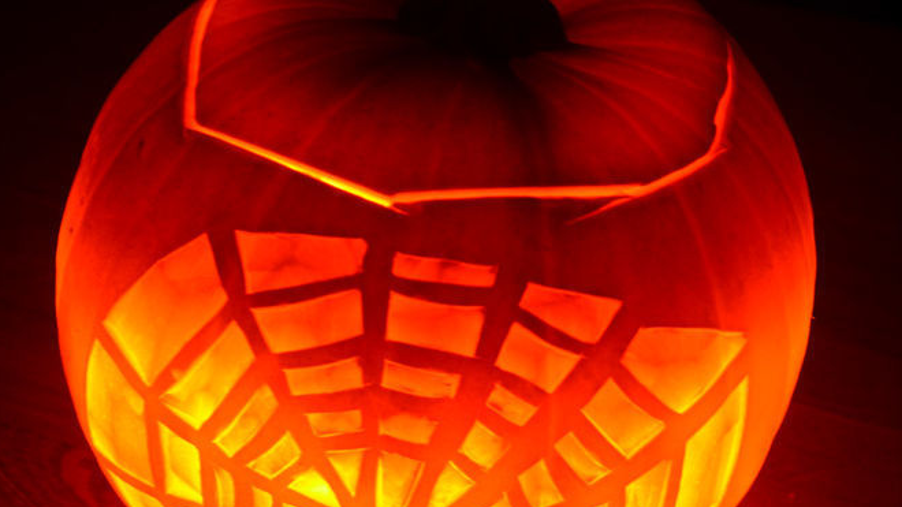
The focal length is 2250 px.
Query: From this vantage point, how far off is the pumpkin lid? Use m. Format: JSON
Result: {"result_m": 0.742}
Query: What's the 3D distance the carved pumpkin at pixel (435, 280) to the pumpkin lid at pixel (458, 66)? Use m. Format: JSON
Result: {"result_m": 0.080}
